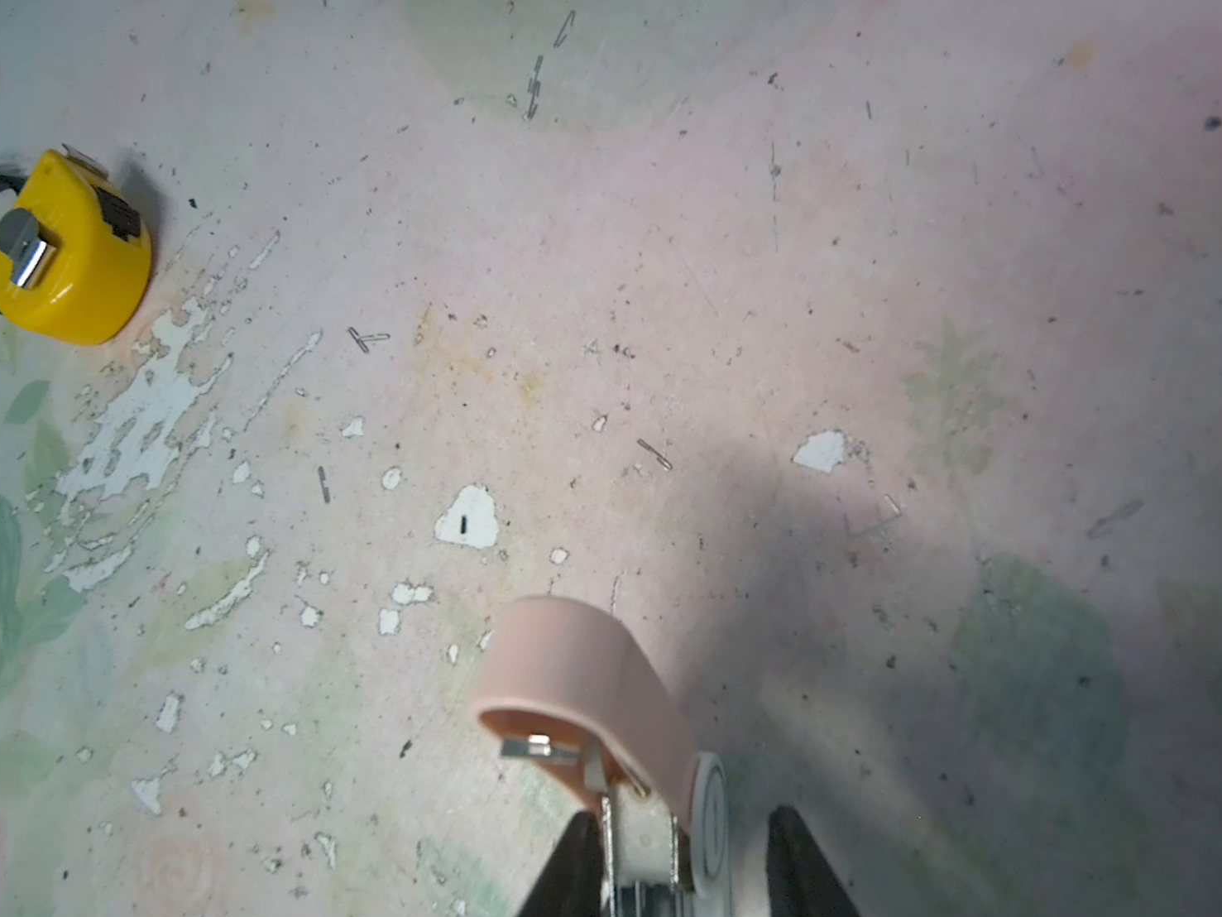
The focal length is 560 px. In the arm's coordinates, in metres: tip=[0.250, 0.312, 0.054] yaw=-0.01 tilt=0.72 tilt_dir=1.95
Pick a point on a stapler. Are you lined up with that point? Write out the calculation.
Stapler: pixel (582, 688)
Spot straight below the gripper: (689, 817)
Error right in the picture: about -0.004 m
Error up in the picture: about 0.025 m
Picture right, in the arm's axes = (cos(yaw), sin(yaw)) = (cos(-0.01), sin(-0.01)) = (1.000, -0.010)
Picture up, in the arm's axes = (-sin(yaw), cos(yaw)) = (0.010, 1.000)
Move = error right * picture right + error up * picture up = -0.004 * (1.000, -0.010) + 0.025 * (0.010, 1.000) = (-0.004, 0.025) m
New position = tip + move = (0.250, 0.312) + (-0.004, 0.025) = (0.246, 0.337) m
Length of the move = sqrt((-0.004)^2 + 0.025^2) = 0.025 m
Lined up (within 0.02 m)? 0.025 >= 0.02, so no
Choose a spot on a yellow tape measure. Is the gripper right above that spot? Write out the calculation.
Yellow tape measure: pixel (69, 250)
Spot straight below the gripper: (689, 817)
Error right in the picture: about -0.232 m
Error up in the picture: about 0.160 m
Picture right, in the arm's axes = (cos(yaw), sin(yaw)) = (cos(-0.01), sin(-0.01)) = (1.000, -0.010)
Picture up, in the arm's axes = (-sin(yaw), cos(yaw)) = (0.010, 1.000)
Move = error right * picture right + error up * picture up = -0.232 * (1.000, -0.010) + 0.160 * (0.010, 1.000) = (-0.230, 0.162) m
New position = tip + move = (0.250, 0.312) + (-0.230, 0.162) = (0.020, 0.474) m
Length of the move = sqrt((-0.230)^2 + 0.162^2) = 0.281 m
Lined up (within 0.02 m)? 0.281 >= 0.02, so no
